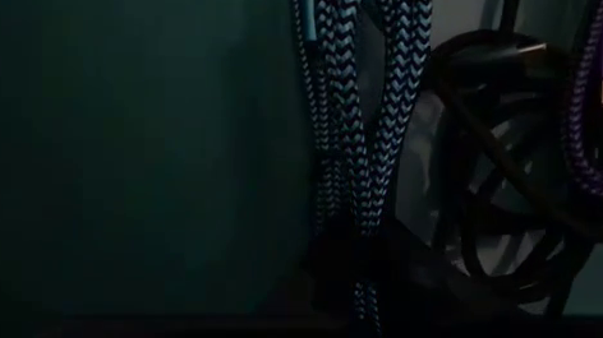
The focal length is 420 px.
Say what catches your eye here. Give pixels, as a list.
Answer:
- blue braided USB-C cable (354, 125)
- black cable (496, 189)

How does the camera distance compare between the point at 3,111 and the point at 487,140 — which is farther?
the point at 3,111

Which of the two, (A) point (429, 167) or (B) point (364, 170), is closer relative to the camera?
(B) point (364, 170)

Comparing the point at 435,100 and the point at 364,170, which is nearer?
the point at 364,170

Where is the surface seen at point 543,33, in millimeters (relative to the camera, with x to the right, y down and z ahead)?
(77, -43, 125)

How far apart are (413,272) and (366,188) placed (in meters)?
0.029

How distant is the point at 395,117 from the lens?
0.316 ft

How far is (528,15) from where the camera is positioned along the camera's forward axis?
0.125m

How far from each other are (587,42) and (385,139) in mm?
64

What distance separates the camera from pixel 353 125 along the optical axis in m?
0.097

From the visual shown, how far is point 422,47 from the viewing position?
9.5 centimetres

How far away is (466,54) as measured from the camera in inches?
4.63

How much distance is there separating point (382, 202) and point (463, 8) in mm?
74

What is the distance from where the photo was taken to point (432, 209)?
13.2cm

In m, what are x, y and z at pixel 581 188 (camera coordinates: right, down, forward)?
(0.076, 0.005, 0.107)

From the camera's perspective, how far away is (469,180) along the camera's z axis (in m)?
0.125

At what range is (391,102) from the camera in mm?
96
